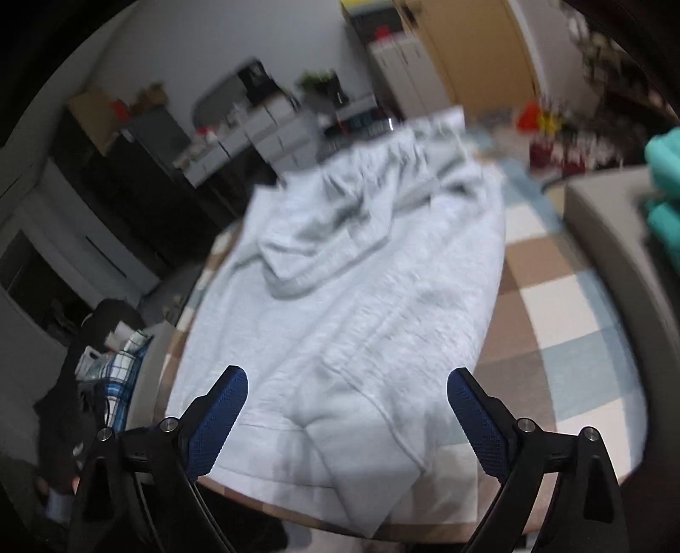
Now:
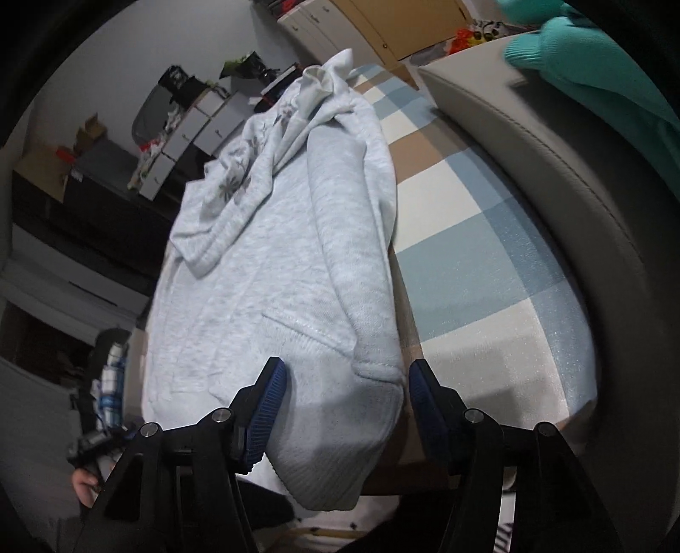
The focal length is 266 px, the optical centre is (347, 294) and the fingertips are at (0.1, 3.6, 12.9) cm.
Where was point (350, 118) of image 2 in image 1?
[480, 191]
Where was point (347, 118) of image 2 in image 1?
[478, 191]
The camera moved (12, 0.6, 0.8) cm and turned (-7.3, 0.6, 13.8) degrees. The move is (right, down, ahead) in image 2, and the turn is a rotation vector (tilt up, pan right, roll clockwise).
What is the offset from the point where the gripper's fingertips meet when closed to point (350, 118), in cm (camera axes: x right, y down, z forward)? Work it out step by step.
Same point in image 1: (480, 191)
Lens distortion: too large to triangulate
Depth by eye ≈ 23.8 cm
Right of the camera ≈ 0.4 cm
Down from the camera ≈ -18.8 cm
Offset = (right, down, depth) - fingertips = (0.4, -18.8, 23.8) - (0.1, 3.6, 12.9) = (0.3, -22.4, 10.9) cm
Is that point where the fingertips would close? no
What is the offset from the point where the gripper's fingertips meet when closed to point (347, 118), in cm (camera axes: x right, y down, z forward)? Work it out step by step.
Same point in image 1: (478, 191)
Lens distortion: too large to triangulate
Depth by eye ≈ 23.9 cm
Right of the camera ≈ 0.1 cm
Down from the camera ≈ -18.8 cm
Offset = (right, down, depth) - fingertips = (0.1, -18.8, 23.9) - (0.1, 3.6, 12.9) = (0.0, -22.4, 11.0) cm
Is that point where the fingertips would close? no
